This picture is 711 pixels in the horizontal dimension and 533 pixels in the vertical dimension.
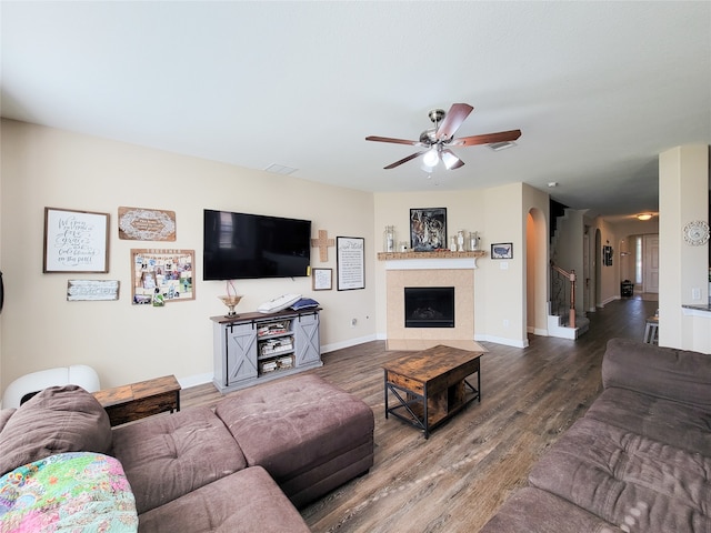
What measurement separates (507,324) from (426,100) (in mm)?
3928

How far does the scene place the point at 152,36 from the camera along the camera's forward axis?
5.45 feet

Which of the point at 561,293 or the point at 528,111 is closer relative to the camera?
the point at 528,111

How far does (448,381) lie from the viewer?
8.30 feet

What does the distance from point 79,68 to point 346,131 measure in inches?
74.3

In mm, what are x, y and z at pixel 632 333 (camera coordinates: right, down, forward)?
(5100, 1237, 5613)

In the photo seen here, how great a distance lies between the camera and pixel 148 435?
1.63 m

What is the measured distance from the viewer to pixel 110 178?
2969mm

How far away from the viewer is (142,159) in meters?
3.14

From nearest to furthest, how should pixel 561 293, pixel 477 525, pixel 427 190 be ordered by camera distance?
pixel 477 525
pixel 427 190
pixel 561 293

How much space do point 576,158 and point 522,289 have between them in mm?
2005

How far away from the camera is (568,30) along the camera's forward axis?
1.63 meters

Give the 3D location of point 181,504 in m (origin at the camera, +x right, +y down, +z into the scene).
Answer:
(-0.67, 0.92, 1.18)

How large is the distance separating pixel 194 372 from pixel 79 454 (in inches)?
102

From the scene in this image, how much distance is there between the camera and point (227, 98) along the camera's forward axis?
2275 mm

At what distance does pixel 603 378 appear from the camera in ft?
7.48

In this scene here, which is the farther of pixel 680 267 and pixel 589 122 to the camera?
pixel 680 267

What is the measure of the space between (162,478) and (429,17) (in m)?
2.49

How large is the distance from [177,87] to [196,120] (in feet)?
1.63

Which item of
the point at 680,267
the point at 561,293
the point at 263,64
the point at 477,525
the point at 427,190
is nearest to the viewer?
the point at 477,525

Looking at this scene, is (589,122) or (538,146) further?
(538,146)

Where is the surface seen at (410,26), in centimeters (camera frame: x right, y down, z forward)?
(29, -126, 160)

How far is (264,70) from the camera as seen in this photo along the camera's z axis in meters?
1.95
